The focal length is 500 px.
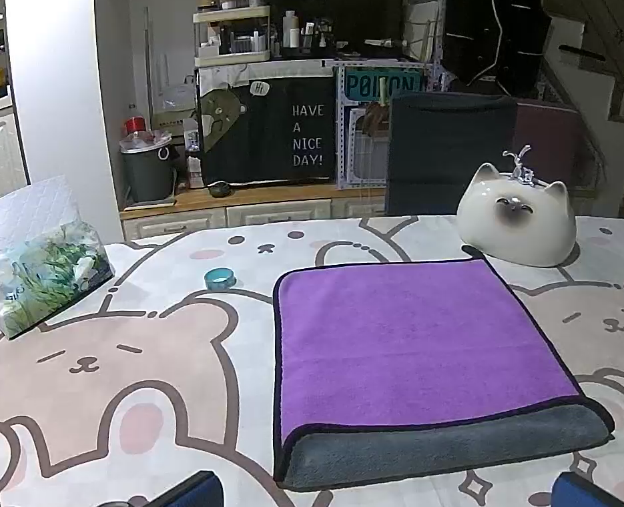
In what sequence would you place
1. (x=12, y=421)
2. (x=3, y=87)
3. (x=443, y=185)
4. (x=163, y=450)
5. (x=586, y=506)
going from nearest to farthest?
(x=586, y=506) < (x=163, y=450) < (x=12, y=421) < (x=443, y=185) < (x=3, y=87)

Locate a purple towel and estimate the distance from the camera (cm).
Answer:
(415,340), 50.5 cm

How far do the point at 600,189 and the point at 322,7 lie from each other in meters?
1.702

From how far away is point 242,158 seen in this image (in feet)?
7.498

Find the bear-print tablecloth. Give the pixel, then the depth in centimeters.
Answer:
(121, 379), 47.7 centimeters

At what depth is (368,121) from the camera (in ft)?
7.133

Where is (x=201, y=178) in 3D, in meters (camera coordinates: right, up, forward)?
(-0.533, 0.372, 2.353)

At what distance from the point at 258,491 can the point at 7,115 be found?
7.507ft

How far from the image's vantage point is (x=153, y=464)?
0.379 metres

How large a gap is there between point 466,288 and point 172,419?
37.6 cm

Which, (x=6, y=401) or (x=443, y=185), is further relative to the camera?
(x=443, y=185)

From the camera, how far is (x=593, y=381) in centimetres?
44.0

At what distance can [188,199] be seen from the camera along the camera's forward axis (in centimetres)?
231.1

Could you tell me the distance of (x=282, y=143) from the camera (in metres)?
2.265

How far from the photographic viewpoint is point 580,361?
469 mm

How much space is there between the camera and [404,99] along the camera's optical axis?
129.8cm

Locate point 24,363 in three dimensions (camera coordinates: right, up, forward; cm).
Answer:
(-34.2, -10.7, 50.7)

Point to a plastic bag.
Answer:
(37, 267)

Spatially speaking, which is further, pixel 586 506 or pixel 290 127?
pixel 290 127

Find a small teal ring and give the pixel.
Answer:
(220,277)

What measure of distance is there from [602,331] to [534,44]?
1.885 metres
